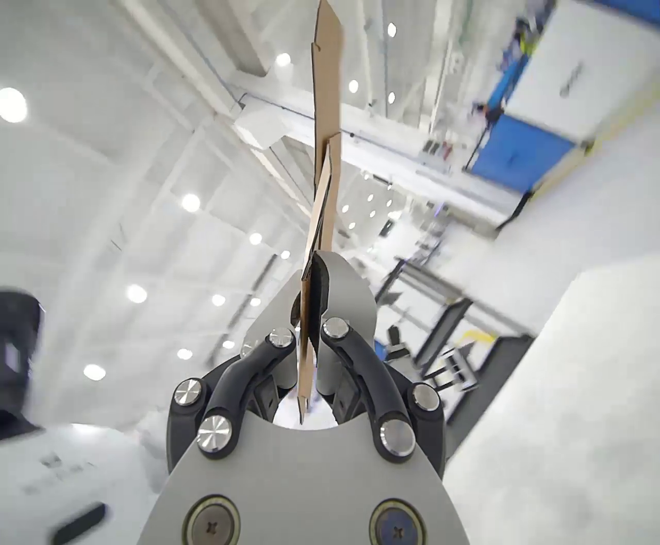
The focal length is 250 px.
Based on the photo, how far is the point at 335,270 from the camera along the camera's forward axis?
0.107 metres

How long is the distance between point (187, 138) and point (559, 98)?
170.50 inches

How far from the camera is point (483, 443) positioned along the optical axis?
0.508 meters

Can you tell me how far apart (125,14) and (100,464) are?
145.21 inches

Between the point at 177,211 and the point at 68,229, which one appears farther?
the point at 177,211

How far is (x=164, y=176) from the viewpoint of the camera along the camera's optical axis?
10.357 ft

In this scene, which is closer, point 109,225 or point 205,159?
point 109,225

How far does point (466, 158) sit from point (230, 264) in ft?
13.962

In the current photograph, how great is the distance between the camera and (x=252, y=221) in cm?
458.1

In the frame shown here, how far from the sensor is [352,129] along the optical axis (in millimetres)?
3597

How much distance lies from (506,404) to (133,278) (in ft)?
13.285

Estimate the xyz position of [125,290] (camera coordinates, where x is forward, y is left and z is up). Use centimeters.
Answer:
(330.7, 258.7, -34.5)

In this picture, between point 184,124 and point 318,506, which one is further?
point 184,124

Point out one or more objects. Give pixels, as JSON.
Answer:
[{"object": "sheet", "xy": [327, 103]}]

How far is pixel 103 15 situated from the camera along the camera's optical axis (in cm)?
206.5

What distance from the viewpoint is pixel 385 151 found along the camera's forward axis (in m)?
3.600

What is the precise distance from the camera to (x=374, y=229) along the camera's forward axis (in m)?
6.342

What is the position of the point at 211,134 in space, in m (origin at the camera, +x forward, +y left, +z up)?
(3.383, 1.465, 1.806)
